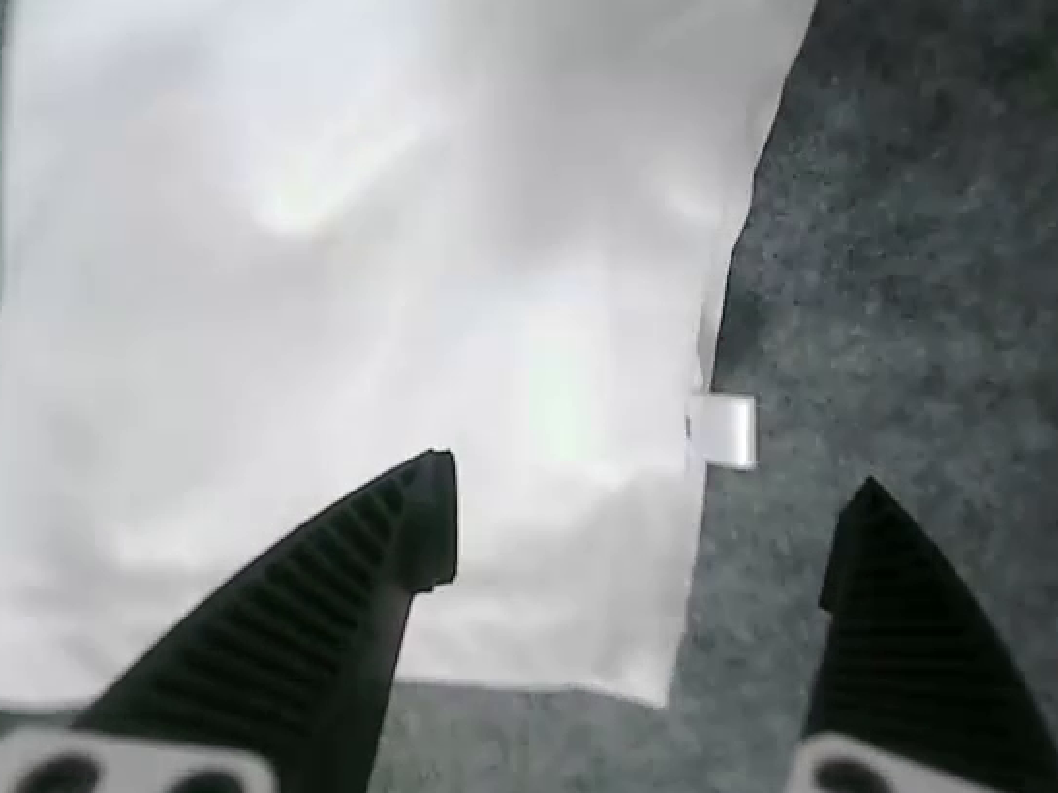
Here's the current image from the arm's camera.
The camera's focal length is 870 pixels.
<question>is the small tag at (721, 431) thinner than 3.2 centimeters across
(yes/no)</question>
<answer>Yes</answer>
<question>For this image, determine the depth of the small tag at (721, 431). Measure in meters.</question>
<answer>0.187 meters</answer>
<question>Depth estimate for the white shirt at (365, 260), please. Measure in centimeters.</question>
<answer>18.4 centimeters</answer>
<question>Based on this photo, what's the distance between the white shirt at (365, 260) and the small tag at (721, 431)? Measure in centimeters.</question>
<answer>8.4 centimeters</answer>
